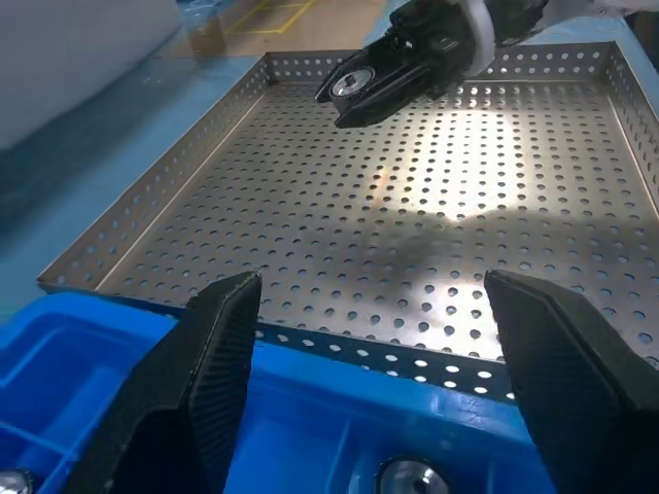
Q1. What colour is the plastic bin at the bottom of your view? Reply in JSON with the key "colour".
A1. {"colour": "blue"}

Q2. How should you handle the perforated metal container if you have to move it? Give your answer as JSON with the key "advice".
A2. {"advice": "Grip it firmly by its raised rim, keep it level, and avoid scraping it against nearby things."}

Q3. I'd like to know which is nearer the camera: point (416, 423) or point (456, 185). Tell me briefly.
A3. Should be point (416, 423).

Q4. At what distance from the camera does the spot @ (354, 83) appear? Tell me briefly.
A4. 11.4 inches, roughly.

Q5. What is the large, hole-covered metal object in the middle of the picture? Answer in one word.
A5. Tray

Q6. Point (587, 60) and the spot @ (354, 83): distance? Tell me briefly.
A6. 12.0 inches

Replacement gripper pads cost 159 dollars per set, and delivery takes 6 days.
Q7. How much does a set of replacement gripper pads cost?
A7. A set of replacement gripper pads costs 159 dollars.

